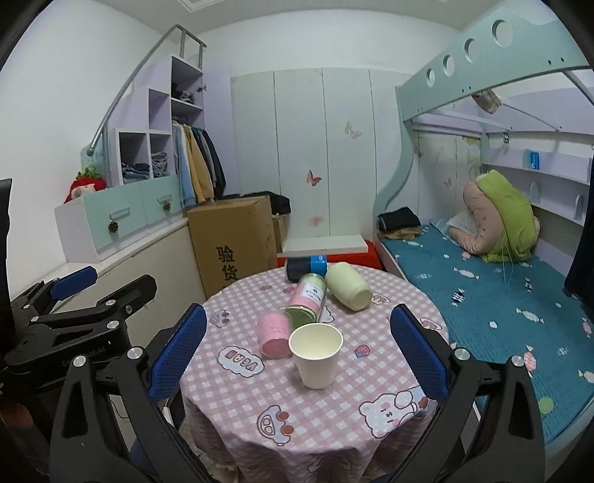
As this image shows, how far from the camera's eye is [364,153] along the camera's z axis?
65.84 inches

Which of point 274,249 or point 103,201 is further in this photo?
point 274,249

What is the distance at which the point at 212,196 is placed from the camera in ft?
4.85

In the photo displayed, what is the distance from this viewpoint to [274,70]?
149.4 cm

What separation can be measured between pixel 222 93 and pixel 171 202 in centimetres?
102.8

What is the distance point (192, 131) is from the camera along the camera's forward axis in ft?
4.46

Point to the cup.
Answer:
(317, 354)

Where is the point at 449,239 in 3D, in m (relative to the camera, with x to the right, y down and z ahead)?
(1.165, -0.023, 1.471)

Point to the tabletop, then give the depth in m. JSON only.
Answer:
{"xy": [334, 416], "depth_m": 0.241}

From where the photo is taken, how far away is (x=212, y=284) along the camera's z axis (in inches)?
53.35

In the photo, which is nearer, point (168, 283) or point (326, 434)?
point (326, 434)

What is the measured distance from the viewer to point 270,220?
4.800ft

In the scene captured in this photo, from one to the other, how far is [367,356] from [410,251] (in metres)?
1.20

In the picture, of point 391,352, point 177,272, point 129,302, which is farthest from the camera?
point 177,272

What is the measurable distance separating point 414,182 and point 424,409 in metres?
1.83

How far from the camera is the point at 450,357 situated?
6.4 cm

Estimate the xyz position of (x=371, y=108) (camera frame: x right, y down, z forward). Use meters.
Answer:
(0.594, -1.063, 1.539)

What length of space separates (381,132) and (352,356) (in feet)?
5.72

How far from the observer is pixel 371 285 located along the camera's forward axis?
0.56 metres
